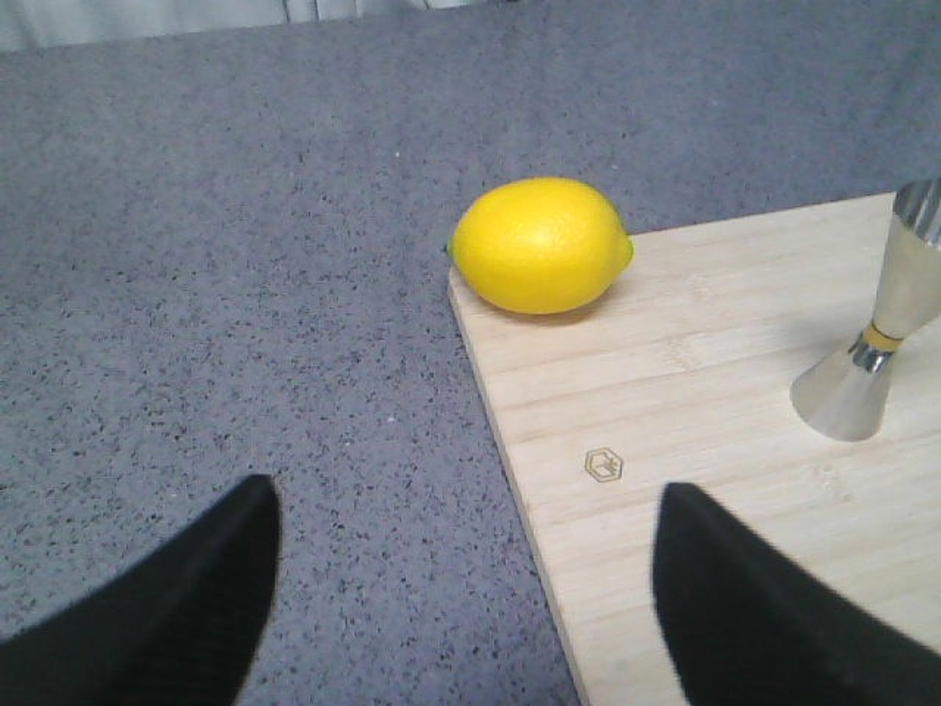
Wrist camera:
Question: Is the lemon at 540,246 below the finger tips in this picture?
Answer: no

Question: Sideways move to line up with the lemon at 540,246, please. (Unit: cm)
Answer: right by 3.5 cm

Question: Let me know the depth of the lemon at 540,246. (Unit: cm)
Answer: 33.4 cm

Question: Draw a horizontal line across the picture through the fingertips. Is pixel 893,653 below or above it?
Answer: below

